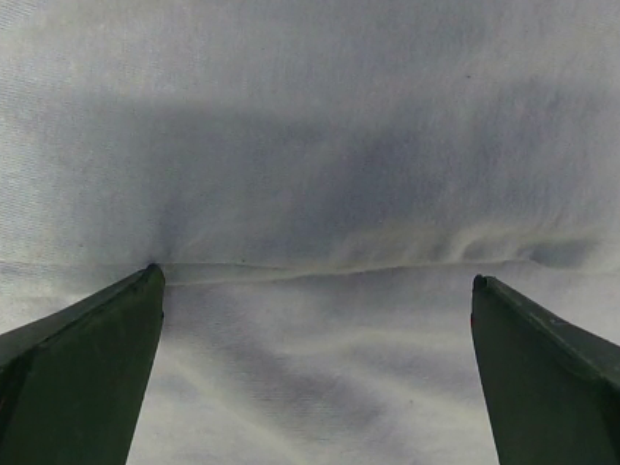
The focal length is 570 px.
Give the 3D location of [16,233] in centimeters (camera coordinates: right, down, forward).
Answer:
(-7.7, 0.0, 15.4)

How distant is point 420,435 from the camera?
0.20 meters

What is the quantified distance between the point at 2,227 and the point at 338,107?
0.306 ft

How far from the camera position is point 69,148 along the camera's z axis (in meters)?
0.14

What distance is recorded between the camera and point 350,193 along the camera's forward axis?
0.508 ft

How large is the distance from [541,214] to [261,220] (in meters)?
0.08

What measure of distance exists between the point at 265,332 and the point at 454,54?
9.6cm

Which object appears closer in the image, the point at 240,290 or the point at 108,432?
the point at 108,432

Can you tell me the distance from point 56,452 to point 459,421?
0.471 feet

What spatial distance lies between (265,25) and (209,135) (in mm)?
30

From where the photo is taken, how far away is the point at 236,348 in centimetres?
17.8

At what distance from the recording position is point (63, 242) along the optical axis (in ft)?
0.51

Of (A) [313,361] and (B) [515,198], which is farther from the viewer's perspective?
(A) [313,361]

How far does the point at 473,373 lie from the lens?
19.0cm

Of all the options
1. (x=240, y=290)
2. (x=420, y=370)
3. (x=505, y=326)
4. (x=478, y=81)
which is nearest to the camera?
(x=505, y=326)

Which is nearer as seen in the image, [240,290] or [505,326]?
[505,326]

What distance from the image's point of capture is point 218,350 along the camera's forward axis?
0.584 feet

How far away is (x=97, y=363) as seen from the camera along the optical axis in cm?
11.3

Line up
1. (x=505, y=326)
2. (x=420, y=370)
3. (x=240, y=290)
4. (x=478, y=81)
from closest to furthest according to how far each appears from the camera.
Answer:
(x=505, y=326) → (x=478, y=81) → (x=240, y=290) → (x=420, y=370)

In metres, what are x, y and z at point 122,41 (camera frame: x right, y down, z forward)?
(-0.043, -0.044, 0.132)

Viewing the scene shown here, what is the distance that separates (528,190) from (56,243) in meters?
0.13

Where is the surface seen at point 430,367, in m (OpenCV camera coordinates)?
(0.040, 0.044, 0.187)

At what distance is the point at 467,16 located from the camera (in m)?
0.13
